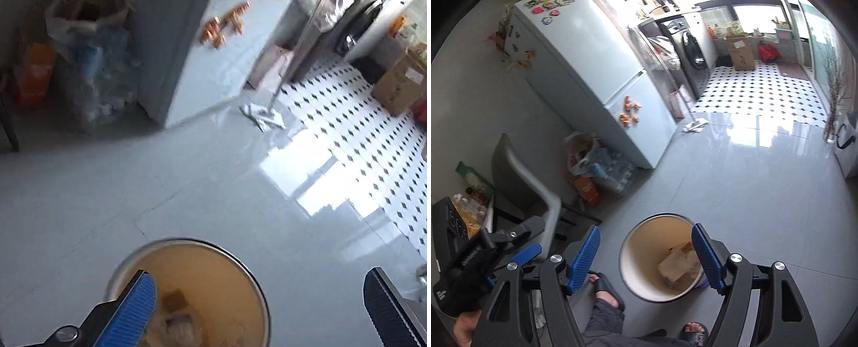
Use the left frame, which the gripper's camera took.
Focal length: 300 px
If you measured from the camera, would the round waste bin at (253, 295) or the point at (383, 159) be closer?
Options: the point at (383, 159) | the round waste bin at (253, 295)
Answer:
the round waste bin at (253, 295)
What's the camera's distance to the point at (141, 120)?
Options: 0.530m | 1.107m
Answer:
1.107m
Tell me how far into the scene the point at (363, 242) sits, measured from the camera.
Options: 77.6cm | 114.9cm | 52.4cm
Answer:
114.9cm
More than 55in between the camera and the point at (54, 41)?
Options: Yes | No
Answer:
No
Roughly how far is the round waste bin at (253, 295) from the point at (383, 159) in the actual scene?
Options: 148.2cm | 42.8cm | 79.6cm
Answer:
148.2cm
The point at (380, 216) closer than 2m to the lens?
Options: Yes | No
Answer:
Yes
